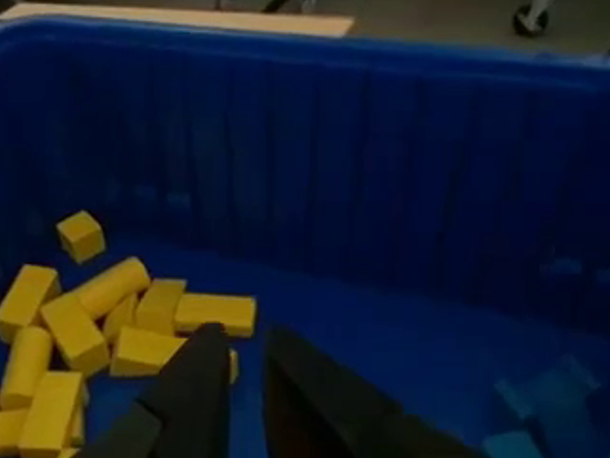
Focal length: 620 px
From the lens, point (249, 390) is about 44 cm away.
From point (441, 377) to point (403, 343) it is 4 cm.
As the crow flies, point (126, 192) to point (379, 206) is 21 cm.
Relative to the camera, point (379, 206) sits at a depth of 45 cm.
